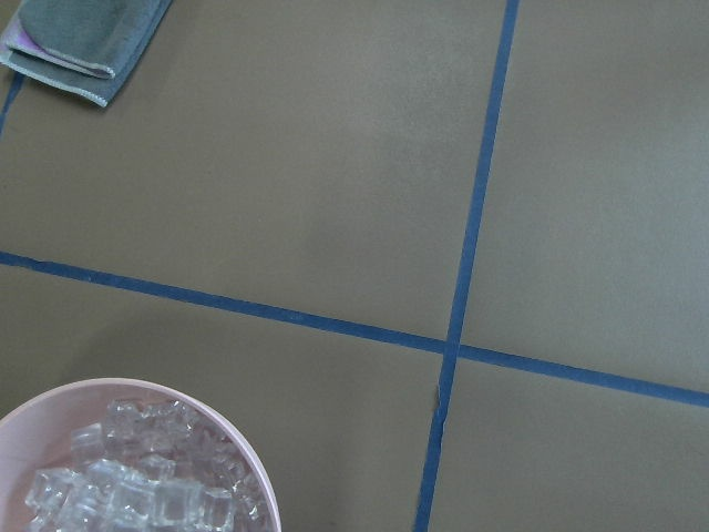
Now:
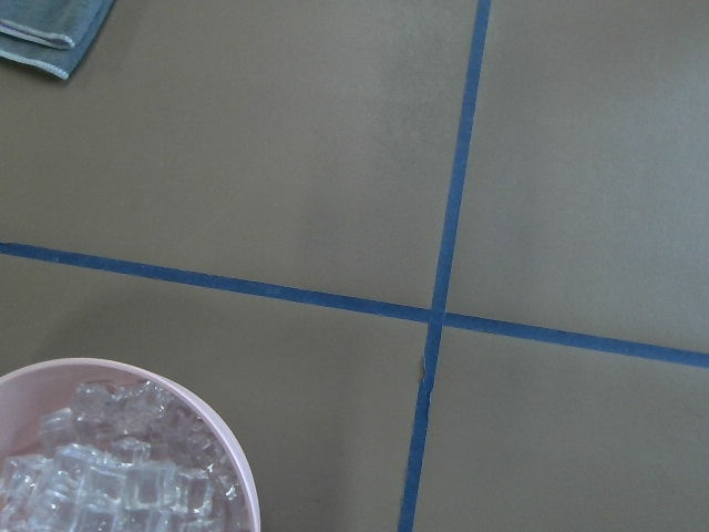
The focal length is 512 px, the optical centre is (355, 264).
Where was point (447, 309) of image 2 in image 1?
[462, 342]
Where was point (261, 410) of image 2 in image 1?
[281, 432]
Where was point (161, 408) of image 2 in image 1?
[188, 427]
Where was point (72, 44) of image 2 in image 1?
[113, 75]
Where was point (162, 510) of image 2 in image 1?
[187, 527]
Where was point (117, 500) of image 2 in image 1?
[145, 516]
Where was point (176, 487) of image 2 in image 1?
[200, 505]
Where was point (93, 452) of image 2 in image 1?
[122, 468]
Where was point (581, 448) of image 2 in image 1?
[587, 480]
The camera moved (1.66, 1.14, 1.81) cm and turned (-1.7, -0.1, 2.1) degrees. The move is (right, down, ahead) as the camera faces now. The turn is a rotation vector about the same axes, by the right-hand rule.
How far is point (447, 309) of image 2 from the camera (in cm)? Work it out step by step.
In image 1: (462, 342)
Lens distortion: small
With the camera's turn undone = (462, 342) rotated by (1.7, 0.1, -2.1) degrees = (465, 323)
Parallax in x = 465 − 447 = 18 px
Pixels from centre = 465 − 355 = 110 px
Depth = (focal length × move right − pixels from centre × move ahead) ÷ parallax = (512 × 1.66 − 110 × 1.81) ÷ 18 = (849.92 − 199.1) ÷ 18 = 650.82 ÷ 18 = 36.2 cm
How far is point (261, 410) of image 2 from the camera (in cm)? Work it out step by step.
In image 1: (281, 432)
Lens distortion: small
With the camera's turn undone = (281, 432) rotated by (1.7, 0.1, -2.1) degrees = (288, 418)
Parallax in x = 288 − 261 = 27 px
Pixels from centre = 288 − 355 = -67 px
Depth = (focal length × move right − pixels from centre × move ahead) ÷ parallax = (512 × 1.66 − (-67) × 1.81) ÷ 27 = (849.92 − (-121.27)) ÷ 27 = 971.19 ÷ 27 = 36.0 cm
